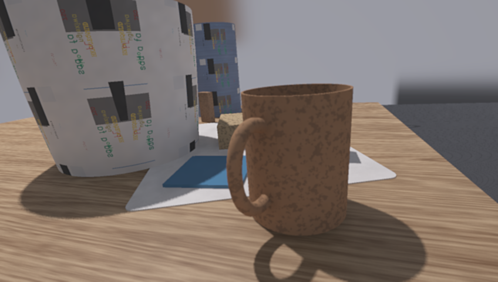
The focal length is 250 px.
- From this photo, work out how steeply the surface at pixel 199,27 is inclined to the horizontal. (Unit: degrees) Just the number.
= 90
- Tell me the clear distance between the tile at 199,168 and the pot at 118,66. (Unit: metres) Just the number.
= 0.020
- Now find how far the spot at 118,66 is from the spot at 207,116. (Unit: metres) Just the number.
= 0.311
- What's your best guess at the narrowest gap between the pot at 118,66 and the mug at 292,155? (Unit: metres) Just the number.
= 0.151
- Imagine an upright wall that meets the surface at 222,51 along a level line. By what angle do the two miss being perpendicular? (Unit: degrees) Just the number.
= 90
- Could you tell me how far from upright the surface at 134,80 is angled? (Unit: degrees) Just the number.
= 4
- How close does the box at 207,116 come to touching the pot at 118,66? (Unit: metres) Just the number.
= 0.088
